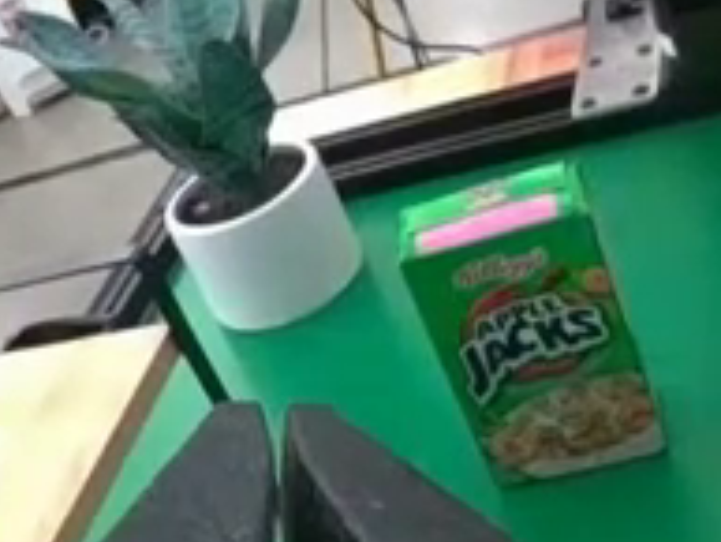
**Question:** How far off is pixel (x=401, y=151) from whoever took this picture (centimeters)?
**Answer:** 83.2cm.

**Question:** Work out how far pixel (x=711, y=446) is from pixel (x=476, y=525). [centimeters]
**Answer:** I'd say 45.3cm.

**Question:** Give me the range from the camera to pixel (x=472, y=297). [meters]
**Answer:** Maybe 0.482m.

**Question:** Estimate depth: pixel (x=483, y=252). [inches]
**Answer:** The camera is 18.5in from pixel (x=483, y=252).

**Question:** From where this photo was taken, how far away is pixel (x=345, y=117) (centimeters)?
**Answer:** Pixel (x=345, y=117) sits about 92.5cm away.

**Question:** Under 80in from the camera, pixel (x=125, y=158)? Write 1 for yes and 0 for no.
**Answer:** 0

